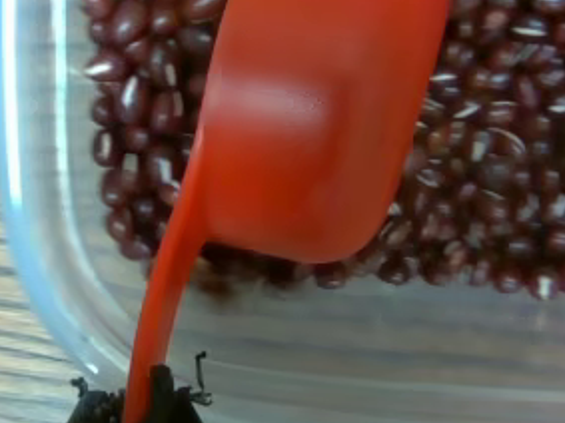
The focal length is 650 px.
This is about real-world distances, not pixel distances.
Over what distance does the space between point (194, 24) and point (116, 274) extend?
0.067 m

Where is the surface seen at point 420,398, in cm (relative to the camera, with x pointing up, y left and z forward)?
(-4.8, -3.4, 18.0)

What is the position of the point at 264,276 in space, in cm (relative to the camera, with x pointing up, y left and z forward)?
(-1.7, 0.5, 17.1)

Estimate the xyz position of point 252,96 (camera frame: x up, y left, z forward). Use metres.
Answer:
(0.016, 0.005, 0.094)

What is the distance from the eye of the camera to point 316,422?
0.589ft

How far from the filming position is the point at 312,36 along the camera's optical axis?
0.312ft

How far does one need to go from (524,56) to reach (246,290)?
8.3 centimetres

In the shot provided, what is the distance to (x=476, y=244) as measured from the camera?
0.139 m

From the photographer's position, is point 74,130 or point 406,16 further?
point 74,130

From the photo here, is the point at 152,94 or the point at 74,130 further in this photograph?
the point at 74,130

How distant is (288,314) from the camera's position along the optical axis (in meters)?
0.173

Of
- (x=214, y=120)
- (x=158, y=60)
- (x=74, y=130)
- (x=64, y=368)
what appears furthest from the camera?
(x=64, y=368)

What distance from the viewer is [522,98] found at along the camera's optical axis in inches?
5.19

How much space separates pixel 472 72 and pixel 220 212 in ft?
0.199

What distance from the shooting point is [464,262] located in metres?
0.140

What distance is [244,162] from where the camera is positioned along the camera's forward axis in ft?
0.314

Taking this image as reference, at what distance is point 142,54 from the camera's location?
125 mm

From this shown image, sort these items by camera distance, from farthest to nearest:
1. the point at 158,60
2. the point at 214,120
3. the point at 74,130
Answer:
the point at 74,130, the point at 158,60, the point at 214,120

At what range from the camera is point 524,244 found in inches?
5.47

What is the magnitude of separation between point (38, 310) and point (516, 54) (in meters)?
0.128

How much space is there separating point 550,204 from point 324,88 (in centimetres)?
6.3

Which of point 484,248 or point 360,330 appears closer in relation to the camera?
point 484,248

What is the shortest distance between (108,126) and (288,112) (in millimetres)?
52
